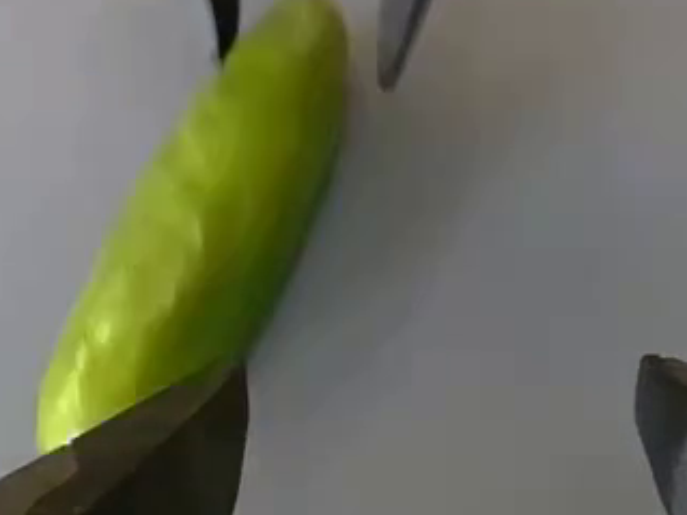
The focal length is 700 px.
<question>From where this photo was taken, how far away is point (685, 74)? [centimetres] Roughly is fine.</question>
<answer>22</answer>
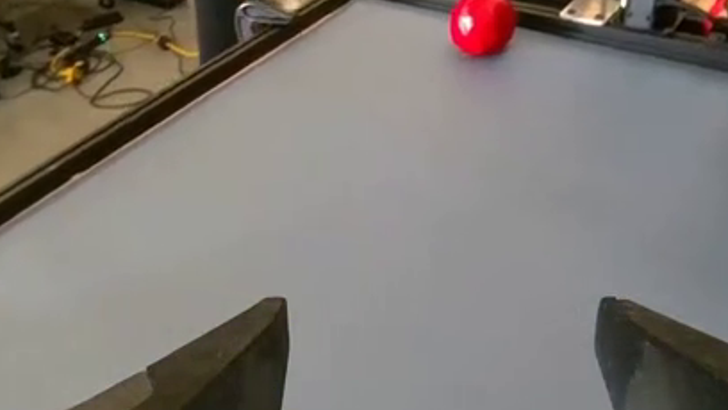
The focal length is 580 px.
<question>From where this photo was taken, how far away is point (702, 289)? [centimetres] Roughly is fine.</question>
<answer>37</answer>
